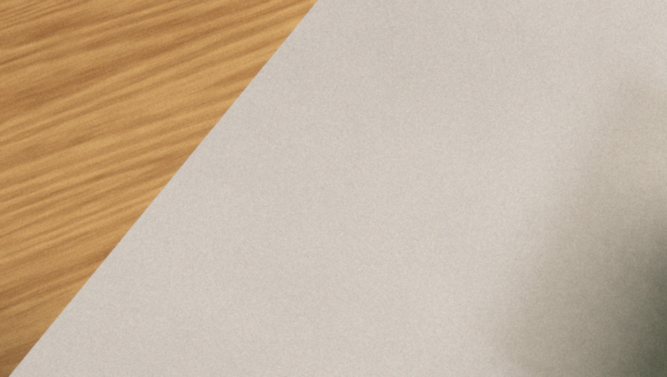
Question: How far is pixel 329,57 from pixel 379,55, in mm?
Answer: 10 mm

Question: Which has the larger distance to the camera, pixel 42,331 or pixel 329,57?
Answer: pixel 42,331

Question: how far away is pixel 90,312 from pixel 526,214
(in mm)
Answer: 89 mm

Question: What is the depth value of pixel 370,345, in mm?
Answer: 459 mm

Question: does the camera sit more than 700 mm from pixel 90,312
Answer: no

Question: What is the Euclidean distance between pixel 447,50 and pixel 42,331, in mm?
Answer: 583 mm

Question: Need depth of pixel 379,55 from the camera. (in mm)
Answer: 493 mm

